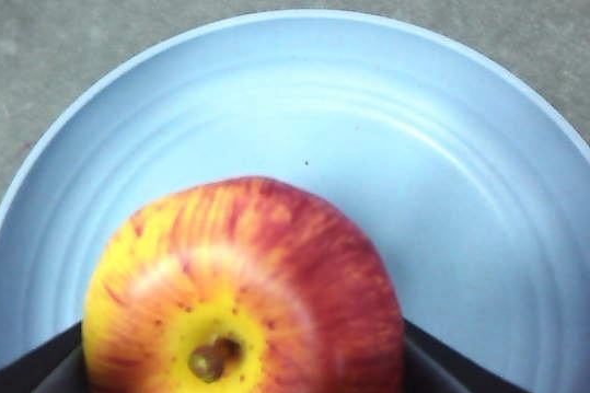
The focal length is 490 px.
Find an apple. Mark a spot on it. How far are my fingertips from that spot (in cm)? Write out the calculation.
Where the fingertips would meet: pixel (247, 321), depth ≈ 13.4 cm
Apple: pixel (240, 327), depth ≈ 8.8 cm
Ahead = object depth - fingertip depth = 8.8 - 13.4 = -4.6 cm
Right of the fingertips ≈ -0.1 cm
Down from the fingertips ≈ -0.8 cm
Total distance = √(ahead² + right² + down²) = √((-4.6)² + (-0.1)² + (-0.8)²) = 4.7 cm
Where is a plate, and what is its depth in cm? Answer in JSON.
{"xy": [437, 162], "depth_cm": 17.4}
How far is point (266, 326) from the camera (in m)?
0.087
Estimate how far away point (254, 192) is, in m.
0.094
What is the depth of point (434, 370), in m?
0.100
